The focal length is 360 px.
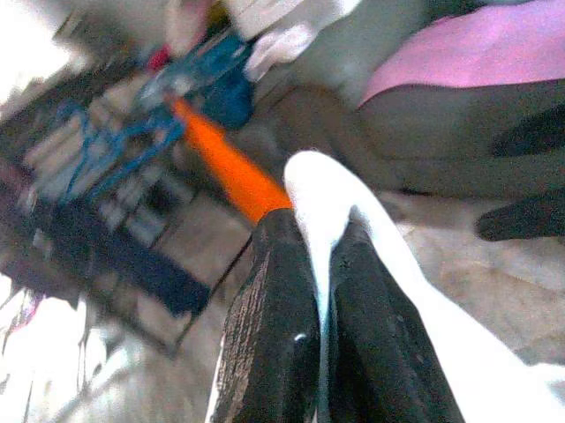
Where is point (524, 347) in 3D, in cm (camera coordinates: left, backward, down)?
(-50.7, -76.2, 29.1)

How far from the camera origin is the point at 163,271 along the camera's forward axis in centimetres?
88.3

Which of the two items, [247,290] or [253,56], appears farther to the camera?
[253,56]

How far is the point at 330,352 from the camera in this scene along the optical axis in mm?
65

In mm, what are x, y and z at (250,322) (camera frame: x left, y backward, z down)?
(6, -61, 19)

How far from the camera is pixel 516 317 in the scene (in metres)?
0.803

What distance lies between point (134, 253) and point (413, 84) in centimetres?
77.0

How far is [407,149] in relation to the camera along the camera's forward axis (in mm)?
930

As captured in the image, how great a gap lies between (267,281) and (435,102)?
849 mm

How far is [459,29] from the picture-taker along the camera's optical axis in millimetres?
877

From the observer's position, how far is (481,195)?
0.943 metres

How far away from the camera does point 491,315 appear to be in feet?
2.724

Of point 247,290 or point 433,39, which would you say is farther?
point 433,39

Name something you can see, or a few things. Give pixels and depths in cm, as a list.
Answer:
- white cloth [329,189]: 7.9 cm

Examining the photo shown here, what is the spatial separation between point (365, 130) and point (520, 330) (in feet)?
1.999

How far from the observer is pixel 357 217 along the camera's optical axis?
0.287 feet

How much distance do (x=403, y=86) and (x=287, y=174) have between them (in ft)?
2.738
